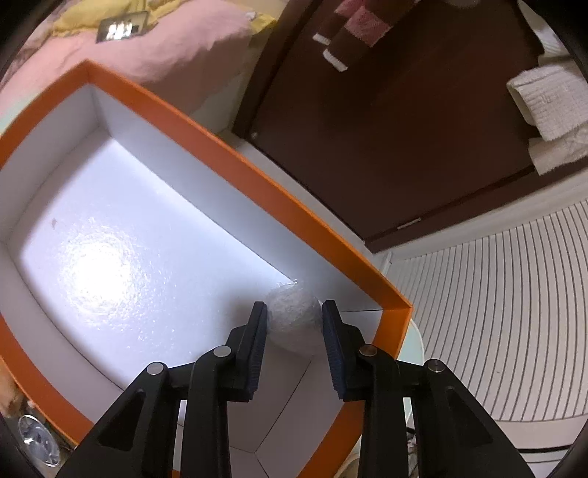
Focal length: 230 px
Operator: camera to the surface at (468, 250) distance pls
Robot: 0.527 m
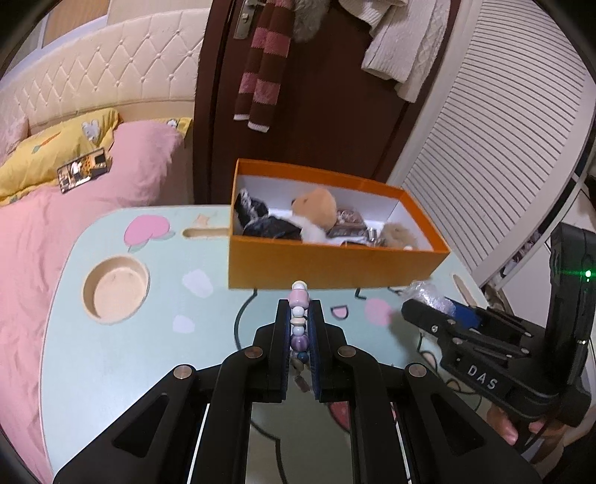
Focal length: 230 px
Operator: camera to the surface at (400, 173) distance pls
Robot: 0.853 m
